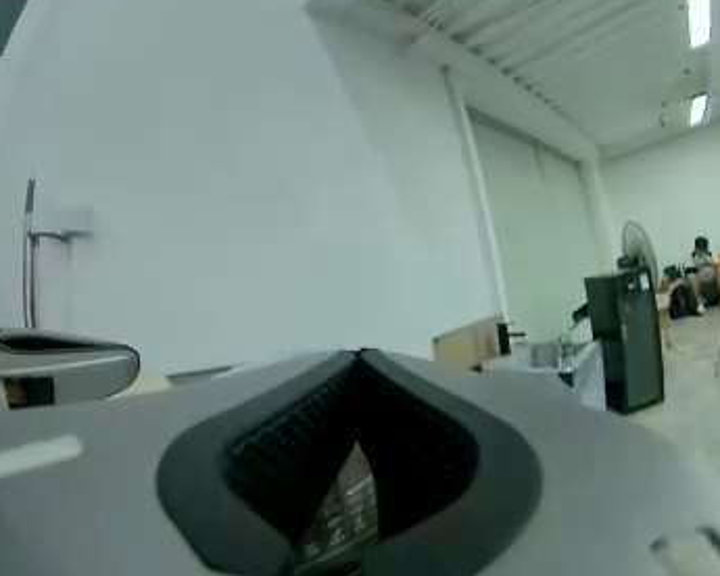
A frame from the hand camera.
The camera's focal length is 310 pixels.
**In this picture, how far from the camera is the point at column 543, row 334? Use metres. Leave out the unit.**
2.65

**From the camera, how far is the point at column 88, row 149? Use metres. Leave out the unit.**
0.72

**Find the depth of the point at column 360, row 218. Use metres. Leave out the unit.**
1.32

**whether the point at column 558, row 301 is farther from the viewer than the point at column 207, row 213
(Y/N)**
Y.

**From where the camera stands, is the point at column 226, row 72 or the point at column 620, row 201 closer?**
point at column 226, row 72

